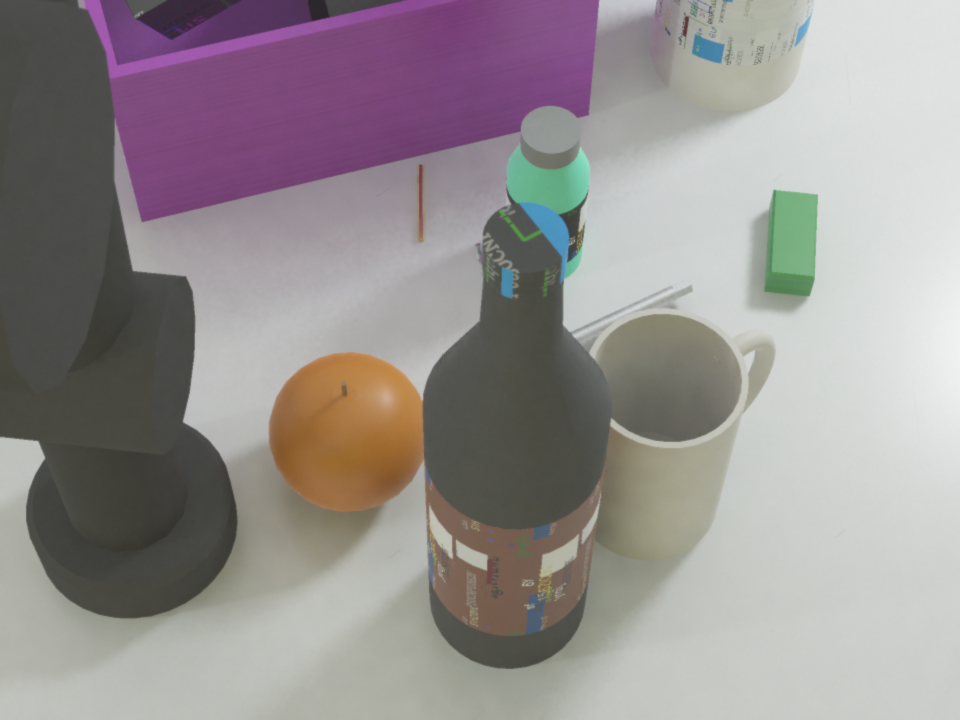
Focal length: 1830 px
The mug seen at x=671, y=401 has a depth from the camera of 90cm.
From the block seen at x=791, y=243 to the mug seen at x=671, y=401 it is 13cm.
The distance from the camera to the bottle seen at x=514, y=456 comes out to 70cm.
